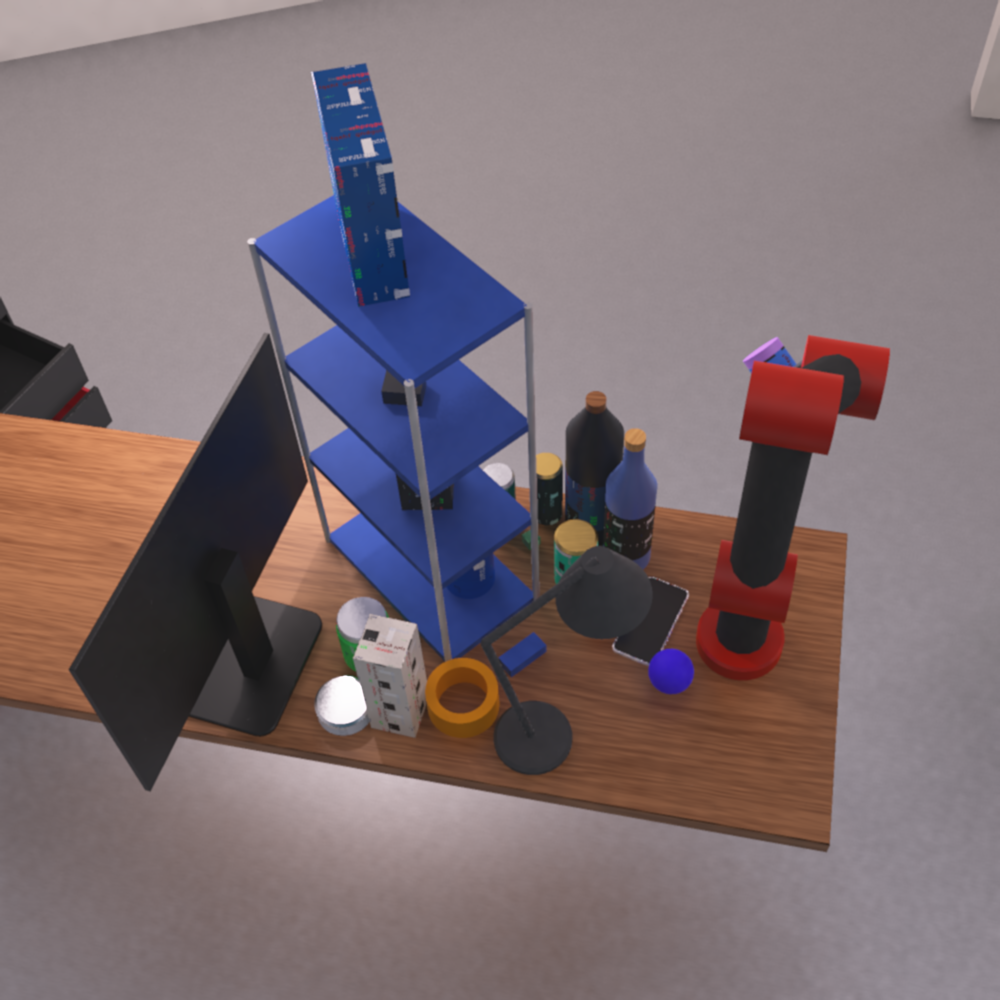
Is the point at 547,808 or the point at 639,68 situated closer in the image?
the point at 547,808

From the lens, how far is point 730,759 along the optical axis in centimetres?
184.7

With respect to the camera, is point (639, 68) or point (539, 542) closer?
point (539, 542)

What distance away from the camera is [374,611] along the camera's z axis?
1894 mm

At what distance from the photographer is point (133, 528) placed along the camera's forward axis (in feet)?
6.986

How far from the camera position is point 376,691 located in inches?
70.60

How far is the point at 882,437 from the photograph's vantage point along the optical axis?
312.6 cm

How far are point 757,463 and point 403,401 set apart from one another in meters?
0.462

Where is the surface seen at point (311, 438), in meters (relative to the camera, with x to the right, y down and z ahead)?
(-0.468, -0.153, 3.191)

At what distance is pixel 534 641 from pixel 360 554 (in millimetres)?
324

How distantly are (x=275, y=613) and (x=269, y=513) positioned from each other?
0.193 metres

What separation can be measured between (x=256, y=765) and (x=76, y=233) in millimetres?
1790

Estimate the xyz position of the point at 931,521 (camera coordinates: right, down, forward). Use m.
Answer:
(0.998, 0.050, 2.975)

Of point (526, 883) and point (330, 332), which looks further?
point (526, 883)

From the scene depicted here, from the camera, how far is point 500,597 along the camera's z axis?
2006mm

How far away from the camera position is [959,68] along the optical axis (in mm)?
3965

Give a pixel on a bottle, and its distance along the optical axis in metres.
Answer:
[591, 460], 1.896 metres

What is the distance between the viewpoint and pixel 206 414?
10.665 feet
